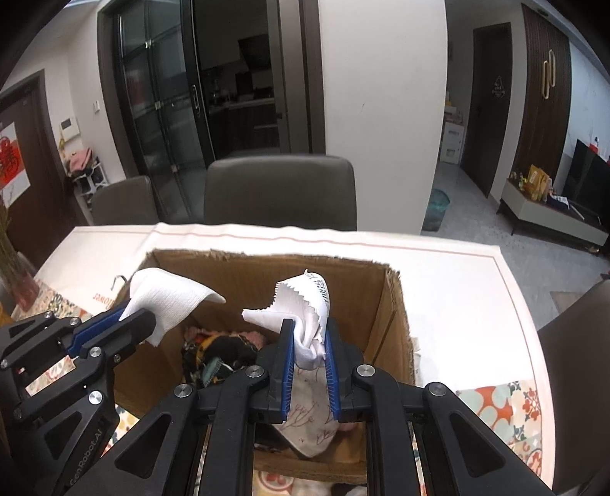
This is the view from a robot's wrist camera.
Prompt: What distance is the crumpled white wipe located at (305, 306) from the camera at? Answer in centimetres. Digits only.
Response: 11.7

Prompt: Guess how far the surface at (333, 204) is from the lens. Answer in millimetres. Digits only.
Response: 495

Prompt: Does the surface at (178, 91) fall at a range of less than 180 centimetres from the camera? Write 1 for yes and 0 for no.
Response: 1

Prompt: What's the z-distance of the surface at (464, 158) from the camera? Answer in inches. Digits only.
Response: 99.4

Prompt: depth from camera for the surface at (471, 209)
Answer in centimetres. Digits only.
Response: 184.2

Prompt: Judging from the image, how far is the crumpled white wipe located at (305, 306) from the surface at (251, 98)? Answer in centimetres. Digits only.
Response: 357.1

